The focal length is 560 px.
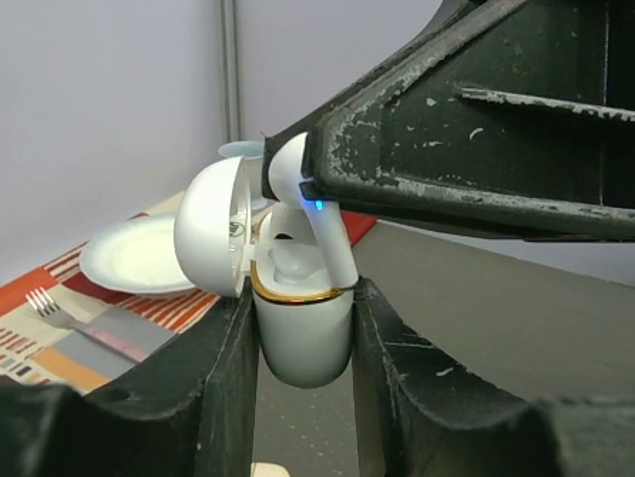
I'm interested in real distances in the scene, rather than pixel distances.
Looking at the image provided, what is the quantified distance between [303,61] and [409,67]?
2.766ft

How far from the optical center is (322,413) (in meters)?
0.52

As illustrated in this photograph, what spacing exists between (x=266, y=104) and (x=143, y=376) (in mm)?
934

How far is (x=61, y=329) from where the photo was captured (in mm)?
616

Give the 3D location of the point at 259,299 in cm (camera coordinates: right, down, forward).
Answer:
(-1.2, 1.3, 11.9)

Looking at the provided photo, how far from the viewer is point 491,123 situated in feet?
0.38

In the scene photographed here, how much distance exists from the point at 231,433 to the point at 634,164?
0.10 meters

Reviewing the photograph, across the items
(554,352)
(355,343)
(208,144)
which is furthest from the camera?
(208,144)

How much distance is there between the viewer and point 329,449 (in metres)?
0.48

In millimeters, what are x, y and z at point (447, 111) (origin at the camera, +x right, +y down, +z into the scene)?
(26, -25, 110)

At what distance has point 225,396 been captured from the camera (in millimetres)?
89

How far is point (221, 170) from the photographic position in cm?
12.8

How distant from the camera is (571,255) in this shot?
805 mm

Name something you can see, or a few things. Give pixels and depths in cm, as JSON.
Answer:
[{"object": "fork", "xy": [69, 312], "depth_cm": 64.3}, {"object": "charging case", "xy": [305, 336], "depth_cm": 11.7}, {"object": "white plate", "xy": [131, 259], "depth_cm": 72.3}, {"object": "white earbud", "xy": [284, 163], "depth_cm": 10.8}, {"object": "grey table", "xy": [523, 333], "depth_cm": 63.1}, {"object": "blue light", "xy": [318, 202], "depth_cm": 10.4}]

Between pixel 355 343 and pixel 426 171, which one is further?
pixel 355 343

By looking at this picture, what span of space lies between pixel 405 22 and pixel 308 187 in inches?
30.35

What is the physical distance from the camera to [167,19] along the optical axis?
847mm

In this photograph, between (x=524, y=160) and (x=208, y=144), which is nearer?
(x=524, y=160)
